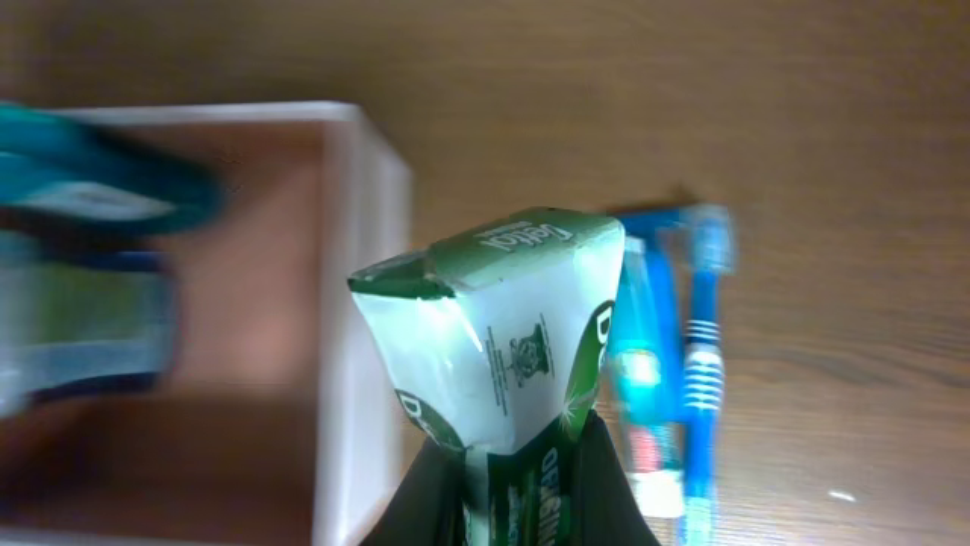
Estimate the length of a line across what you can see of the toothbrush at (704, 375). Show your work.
Actual size ≈ 2.0 cm
Edge pixels: (685, 375), (723, 376)
Apparent size = √((723 − 685)² + (376 − 375)²) = 38 px
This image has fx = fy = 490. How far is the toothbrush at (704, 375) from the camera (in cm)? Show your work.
Distance = focal length × actual size / apparent size = 490 × 2.0 / 38 = 25.8 cm
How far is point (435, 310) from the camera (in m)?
0.064
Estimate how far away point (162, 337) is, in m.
0.280
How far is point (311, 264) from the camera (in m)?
0.299
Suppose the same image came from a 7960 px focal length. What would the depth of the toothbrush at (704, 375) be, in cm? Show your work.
Distance = focal length × actual size / apparent size = 7960 × 2.0 / 38 = 418.9 cm
